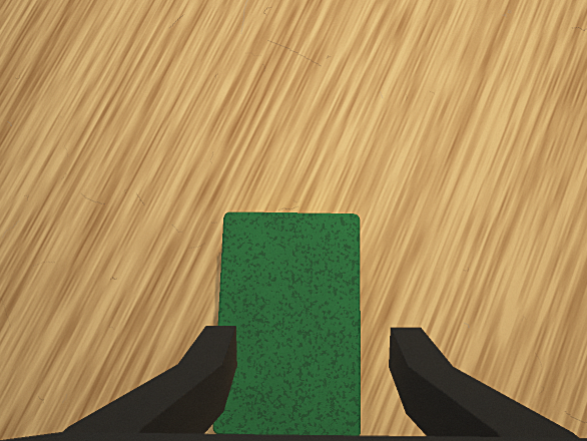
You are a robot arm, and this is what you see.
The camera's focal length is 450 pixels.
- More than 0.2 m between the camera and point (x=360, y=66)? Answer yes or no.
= Yes.
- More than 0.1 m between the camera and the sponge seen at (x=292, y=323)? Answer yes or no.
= Yes.
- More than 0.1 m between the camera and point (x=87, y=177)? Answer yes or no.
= Yes.
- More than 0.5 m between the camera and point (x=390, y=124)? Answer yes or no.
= No.
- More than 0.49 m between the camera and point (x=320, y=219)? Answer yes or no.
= No.
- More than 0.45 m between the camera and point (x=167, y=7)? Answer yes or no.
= No.
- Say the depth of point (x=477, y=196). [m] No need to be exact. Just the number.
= 0.26
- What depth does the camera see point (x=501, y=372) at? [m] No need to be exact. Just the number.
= 0.24
